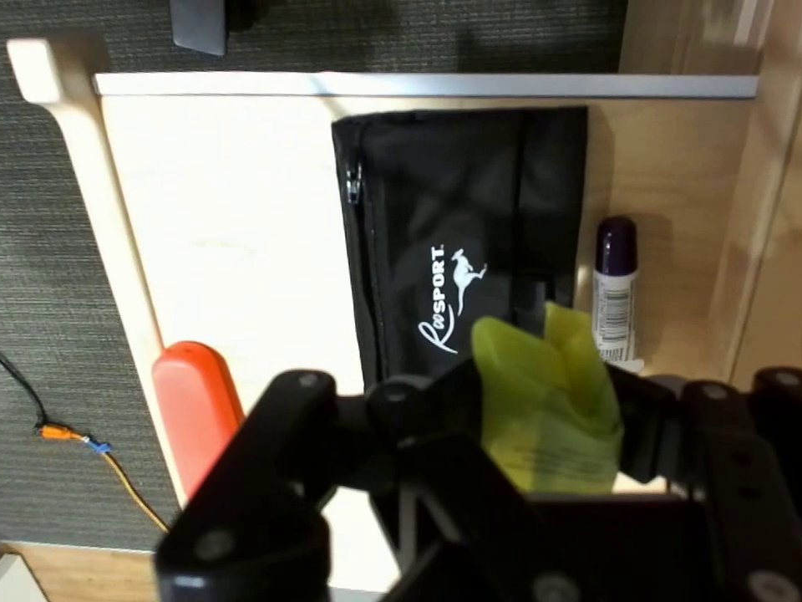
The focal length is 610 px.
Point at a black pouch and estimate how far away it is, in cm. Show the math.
Position in the image: (458, 178)
Opposite edges: (348, 252), (578, 224)
Size in pixels = √((578 - 348)² + (252 - 224)²) = 232 px
True size ≈ 10.3 cm
Distance from the camera = focal length × true size / size in pixels = 610 × 10.3 / 232 = 27.1 cm
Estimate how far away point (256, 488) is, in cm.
9.5
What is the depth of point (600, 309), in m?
0.273
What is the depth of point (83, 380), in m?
1.370
